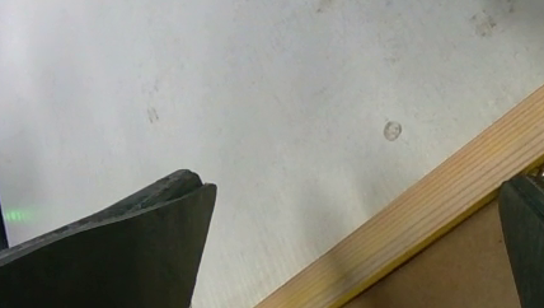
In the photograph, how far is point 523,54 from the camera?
0.501 feet

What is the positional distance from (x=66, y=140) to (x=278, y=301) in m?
0.168

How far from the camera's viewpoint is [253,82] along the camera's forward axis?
0.226 metres

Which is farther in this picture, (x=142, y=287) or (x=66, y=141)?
(x=66, y=141)

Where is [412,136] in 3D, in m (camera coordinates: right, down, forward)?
(0.046, -0.006, 0.176)

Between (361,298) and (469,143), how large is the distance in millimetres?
63

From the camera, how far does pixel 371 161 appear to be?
0.186 meters

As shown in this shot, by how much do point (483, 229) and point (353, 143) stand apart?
55 mm

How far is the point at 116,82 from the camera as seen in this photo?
0.289 m

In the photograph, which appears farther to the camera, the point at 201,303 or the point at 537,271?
the point at 201,303

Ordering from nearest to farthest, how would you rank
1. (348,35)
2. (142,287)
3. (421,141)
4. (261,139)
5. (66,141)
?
(142,287)
(421,141)
(348,35)
(261,139)
(66,141)

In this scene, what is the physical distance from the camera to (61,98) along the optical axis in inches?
12.68

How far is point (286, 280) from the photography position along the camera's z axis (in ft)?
0.684

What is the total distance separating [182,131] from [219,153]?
26 millimetres

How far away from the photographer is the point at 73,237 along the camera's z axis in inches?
4.03

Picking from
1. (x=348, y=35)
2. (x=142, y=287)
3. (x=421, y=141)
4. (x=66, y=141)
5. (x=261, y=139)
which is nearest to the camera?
(x=142, y=287)

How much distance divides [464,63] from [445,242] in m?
0.056

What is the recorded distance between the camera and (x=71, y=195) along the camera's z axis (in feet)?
1.006

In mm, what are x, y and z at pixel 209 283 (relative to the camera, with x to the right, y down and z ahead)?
(-24, 52, 235)

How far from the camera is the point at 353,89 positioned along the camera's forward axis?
19.3 cm

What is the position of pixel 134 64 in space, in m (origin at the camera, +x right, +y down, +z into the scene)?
(-0.065, -0.044, 0.280)

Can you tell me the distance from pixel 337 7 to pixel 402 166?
0.065m

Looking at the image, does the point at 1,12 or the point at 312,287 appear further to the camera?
the point at 1,12
